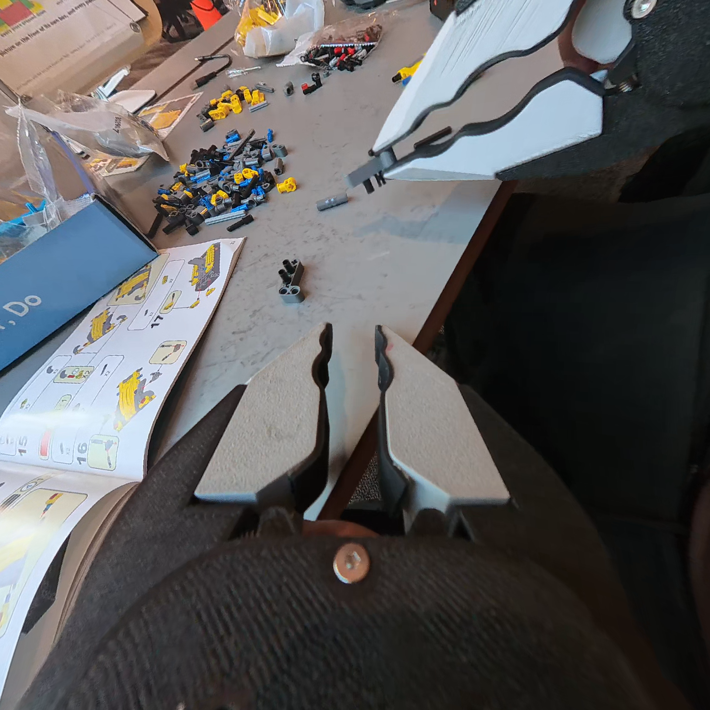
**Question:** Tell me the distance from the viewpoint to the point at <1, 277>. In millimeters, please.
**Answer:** About 202 mm from the camera.

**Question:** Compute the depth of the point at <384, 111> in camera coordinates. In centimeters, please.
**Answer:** 27.8 cm.

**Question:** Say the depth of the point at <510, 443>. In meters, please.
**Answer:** Close to 0.076 m.

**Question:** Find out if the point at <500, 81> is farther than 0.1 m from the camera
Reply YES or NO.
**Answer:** YES.

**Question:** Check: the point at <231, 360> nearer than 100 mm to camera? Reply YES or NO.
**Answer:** NO.

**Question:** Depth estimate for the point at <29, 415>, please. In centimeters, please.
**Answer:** Around 18.9 cm.

